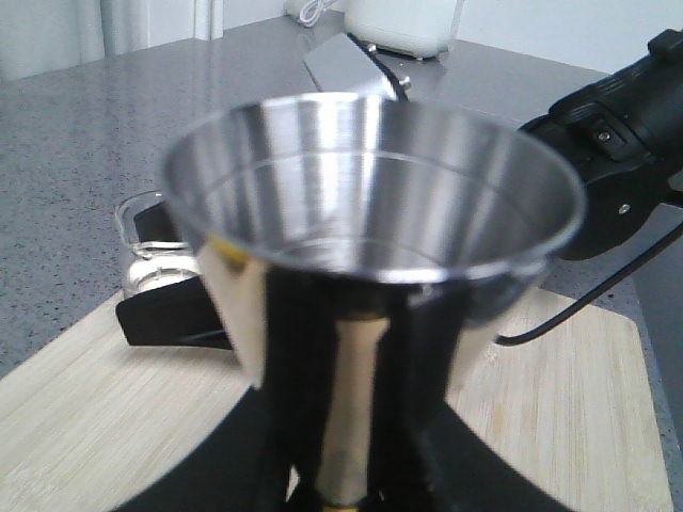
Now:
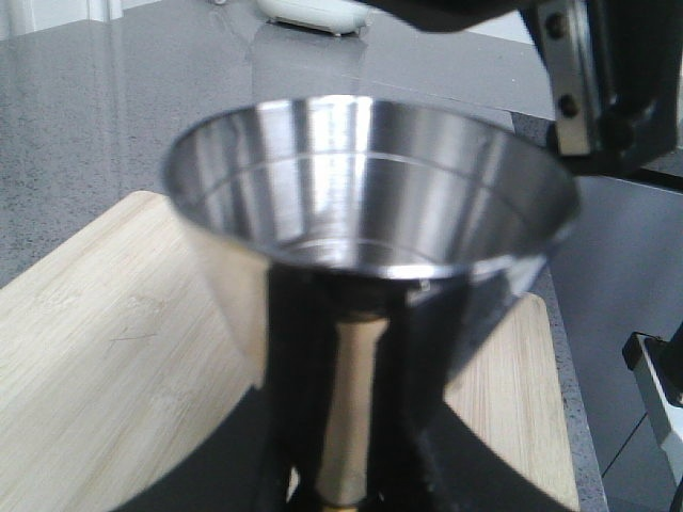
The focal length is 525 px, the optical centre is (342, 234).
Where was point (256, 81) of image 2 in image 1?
hidden
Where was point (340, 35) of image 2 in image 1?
[422, 60]
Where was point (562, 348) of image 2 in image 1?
[653, 370]
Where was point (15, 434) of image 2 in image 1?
[166, 390]
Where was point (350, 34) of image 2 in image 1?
[431, 59]
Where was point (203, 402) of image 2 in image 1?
hidden
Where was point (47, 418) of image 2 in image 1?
[191, 380]
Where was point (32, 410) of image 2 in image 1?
[178, 372]
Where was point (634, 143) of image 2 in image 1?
moved
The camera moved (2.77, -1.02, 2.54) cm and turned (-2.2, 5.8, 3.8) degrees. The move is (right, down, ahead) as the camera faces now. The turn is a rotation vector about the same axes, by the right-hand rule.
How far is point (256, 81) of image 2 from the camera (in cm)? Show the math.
Match in image 1: hidden, so can't triangulate
Estimated depth ≈ 67.5 cm
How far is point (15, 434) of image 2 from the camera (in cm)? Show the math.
Match in image 1: (166, 390)
Lens distortion: small
With the camera's turn undone = (166, 390) rotated by (2.2, -5.8, -3.8) degrees = (118, 387)
Disparity in x = 118 - 15 = 103 px
Pixels from centre = 118 - 342 = -224 px
Depth = (focal length · move right - pixels from centre · move ahead) / disparity = (525 · 2.77 - (-224) · 2.54) / 103 = (1454.25 - (-568.96)) / 103 = 2023.21 / 103 = 19.6 cm
